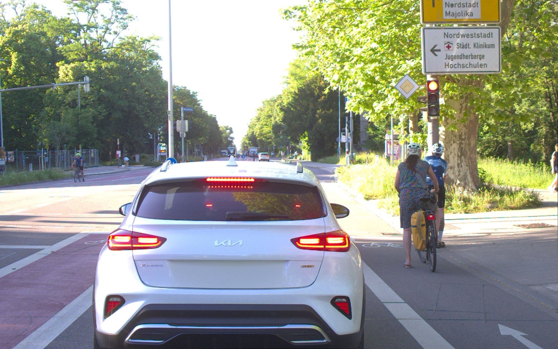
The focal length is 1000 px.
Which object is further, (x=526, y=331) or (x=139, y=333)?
(x=526, y=331)

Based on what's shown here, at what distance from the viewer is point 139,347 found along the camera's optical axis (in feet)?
20.0

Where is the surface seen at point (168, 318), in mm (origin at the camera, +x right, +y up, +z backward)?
(-661, -897, -6094)

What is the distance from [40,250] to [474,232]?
8.15 metres

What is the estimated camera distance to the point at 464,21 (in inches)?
874

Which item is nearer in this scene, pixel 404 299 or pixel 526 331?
pixel 526 331

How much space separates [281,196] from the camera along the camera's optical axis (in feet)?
21.5

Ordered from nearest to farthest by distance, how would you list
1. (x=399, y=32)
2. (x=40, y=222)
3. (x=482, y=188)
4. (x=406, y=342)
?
1. (x=406, y=342)
2. (x=40, y=222)
3. (x=399, y=32)
4. (x=482, y=188)

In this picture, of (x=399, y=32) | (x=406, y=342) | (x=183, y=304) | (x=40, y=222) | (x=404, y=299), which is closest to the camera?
(x=183, y=304)

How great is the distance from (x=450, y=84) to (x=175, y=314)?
1908cm

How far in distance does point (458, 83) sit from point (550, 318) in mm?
14969

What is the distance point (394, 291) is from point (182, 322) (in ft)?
18.5

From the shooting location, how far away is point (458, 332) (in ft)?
29.2

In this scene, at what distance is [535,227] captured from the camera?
19.3m

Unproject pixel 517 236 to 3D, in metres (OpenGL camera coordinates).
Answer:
(4.30, -1.16, -17.82)

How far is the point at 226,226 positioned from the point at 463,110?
19.8 meters

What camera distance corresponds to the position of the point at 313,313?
6091 mm

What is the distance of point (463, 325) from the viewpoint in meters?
9.22

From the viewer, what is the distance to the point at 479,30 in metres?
22.2

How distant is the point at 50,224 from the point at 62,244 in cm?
464

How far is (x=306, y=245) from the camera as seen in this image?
618 centimetres

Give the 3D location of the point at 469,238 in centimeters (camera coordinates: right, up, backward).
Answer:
(348, -121, -1799)

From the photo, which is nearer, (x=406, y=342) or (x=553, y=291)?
(x=406, y=342)
